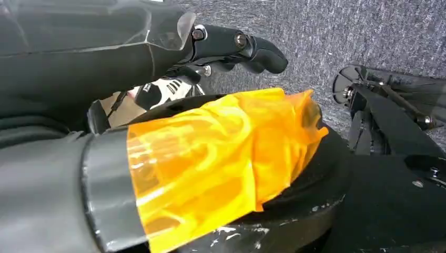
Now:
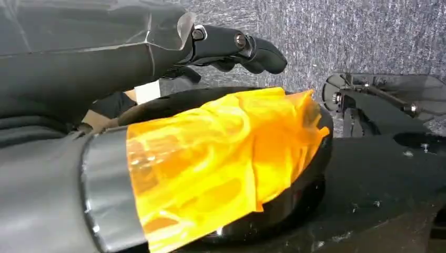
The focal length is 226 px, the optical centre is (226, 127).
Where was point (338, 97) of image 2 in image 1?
[350, 92]
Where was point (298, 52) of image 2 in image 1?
[315, 37]
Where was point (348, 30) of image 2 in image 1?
[372, 20]
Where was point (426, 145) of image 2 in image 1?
[435, 171]
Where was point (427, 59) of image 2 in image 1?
out of view
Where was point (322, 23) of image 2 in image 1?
[346, 8]
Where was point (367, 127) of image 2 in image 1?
[376, 137]
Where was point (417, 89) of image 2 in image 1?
[433, 94]
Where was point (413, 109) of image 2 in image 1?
[427, 122]
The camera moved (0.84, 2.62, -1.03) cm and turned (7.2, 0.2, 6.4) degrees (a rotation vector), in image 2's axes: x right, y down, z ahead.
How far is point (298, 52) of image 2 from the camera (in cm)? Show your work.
Match in image 1: (315, 37)
Lens distortion: small
Corrected for the turn = (315, 37) rotated by (-7.2, -0.2, -6.4) degrees = (302, 60)
Shift in y = 60 − 52 = 8 px, too small to triangulate
Depth ≈ 69.5 cm
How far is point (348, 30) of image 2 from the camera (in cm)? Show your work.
Match in image 1: (372, 20)
Lens distortion: small
Corrected for the turn = (372, 20) rotated by (-7.2, -0.2, -6.4) degrees = (353, 39)
Shift in y = 39 − 30 = 9 px, too small to triangulate
Depth ≈ 60.7 cm
